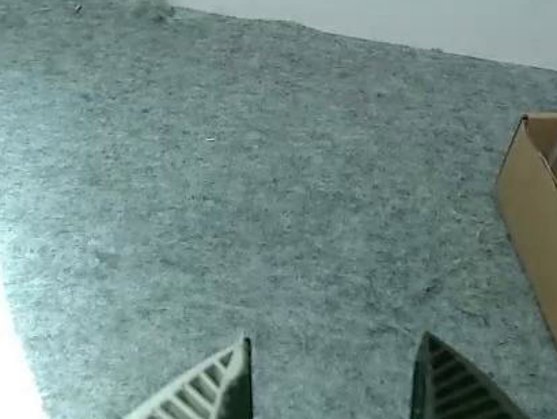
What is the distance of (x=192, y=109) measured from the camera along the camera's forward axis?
391 mm

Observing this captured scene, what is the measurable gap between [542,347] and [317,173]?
152mm

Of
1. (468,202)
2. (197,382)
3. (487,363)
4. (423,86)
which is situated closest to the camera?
(197,382)

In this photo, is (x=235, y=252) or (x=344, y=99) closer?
(x=235, y=252)

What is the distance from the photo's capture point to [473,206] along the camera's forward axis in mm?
333

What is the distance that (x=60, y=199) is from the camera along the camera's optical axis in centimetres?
32.6

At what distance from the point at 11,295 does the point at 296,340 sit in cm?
12.7

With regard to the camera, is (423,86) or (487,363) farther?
(423,86)

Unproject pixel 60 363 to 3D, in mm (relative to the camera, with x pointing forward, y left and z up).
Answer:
(250, 87, -62)

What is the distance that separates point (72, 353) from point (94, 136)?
153mm

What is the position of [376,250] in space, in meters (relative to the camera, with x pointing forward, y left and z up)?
(0.304, -0.049, -0.021)

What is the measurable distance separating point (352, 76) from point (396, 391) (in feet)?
0.814

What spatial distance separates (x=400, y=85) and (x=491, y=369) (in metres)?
0.230

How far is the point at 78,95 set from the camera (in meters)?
0.398

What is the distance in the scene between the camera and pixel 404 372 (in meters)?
0.250

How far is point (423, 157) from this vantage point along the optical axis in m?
0.364

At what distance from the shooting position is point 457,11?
447 mm

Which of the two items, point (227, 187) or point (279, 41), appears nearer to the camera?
point (227, 187)

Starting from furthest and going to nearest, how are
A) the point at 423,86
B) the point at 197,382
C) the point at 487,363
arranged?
the point at 423,86 > the point at 487,363 > the point at 197,382

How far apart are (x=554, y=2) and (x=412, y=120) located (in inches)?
5.55

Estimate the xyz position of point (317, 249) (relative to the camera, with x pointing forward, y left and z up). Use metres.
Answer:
(0.302, -0.019, -0.020)

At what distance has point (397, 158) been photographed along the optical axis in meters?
0.361

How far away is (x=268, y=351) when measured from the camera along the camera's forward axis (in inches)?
10.06
